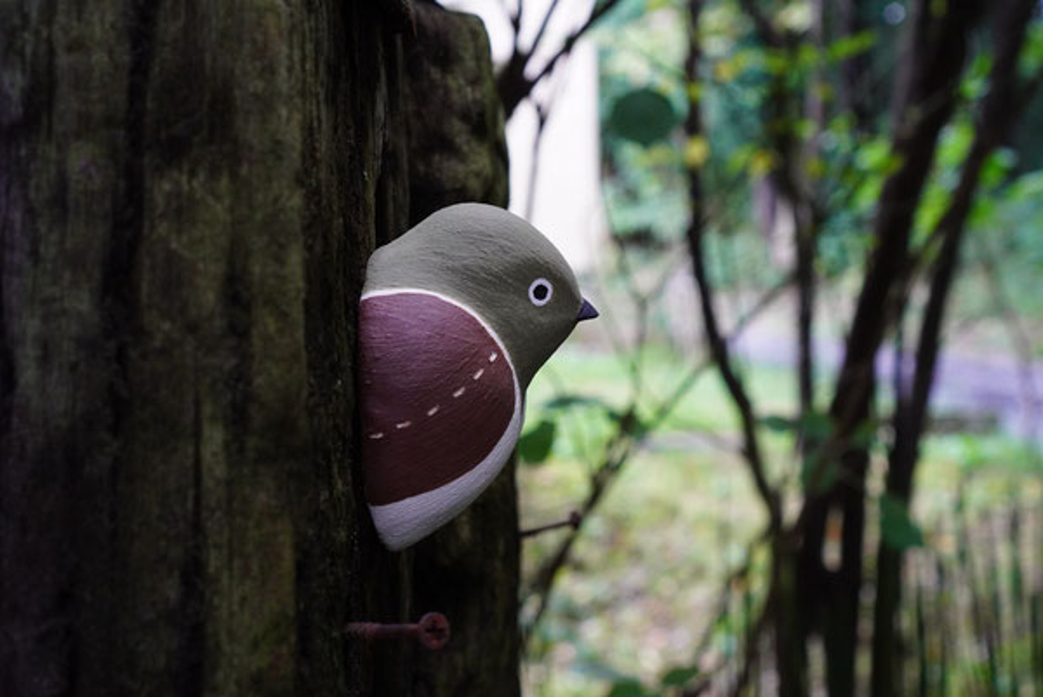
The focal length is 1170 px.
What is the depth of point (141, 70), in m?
0.322
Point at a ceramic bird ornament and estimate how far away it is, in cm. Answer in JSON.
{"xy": [452, 360], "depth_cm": 36.1}
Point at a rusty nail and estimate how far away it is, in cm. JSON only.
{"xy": [398, 631], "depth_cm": 34.9}
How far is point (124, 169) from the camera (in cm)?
32.1
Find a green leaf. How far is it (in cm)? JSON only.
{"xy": [644, 117], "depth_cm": 66.3}
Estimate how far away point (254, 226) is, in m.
0.329
